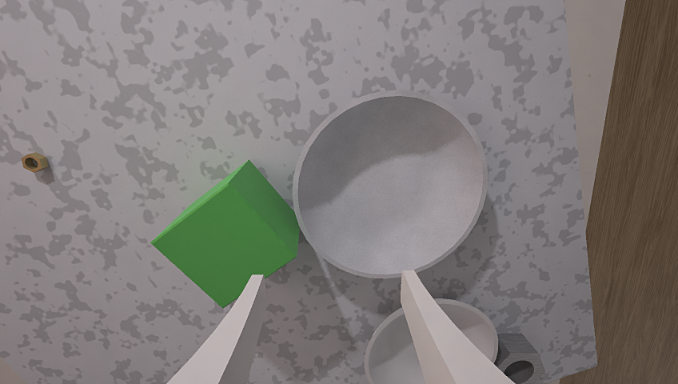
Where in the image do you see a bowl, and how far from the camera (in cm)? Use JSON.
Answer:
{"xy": [389, 184], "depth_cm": 20.0}

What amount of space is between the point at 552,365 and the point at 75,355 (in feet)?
1.250

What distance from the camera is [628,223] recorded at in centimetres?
134.2

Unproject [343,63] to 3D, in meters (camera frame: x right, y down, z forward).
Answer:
(0.003, -0.074, 0.178)

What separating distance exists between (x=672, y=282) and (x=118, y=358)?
2152mm

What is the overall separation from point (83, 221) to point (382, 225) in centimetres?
19.1

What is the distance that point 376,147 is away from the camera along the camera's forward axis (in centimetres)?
19.1

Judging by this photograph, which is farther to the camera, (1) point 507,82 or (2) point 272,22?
(1) point 507,82

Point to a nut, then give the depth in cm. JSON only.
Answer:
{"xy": [29, 162], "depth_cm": 18.0}

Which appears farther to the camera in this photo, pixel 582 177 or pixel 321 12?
pixel 582 177

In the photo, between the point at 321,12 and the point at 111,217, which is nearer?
the point at 321,12

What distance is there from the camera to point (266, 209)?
0.541ft

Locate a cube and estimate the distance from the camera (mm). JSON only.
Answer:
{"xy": [232, 235], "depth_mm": 152}

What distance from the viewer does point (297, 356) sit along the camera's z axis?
244 mm

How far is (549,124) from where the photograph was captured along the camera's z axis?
19.9 cm

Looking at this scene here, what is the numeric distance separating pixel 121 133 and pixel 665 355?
249.4 centimetres

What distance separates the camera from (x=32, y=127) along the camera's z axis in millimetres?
176

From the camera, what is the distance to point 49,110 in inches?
6.86

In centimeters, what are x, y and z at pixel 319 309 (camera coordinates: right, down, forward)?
(-1.5, 8.7, 23.1)

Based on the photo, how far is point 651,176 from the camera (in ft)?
4.190
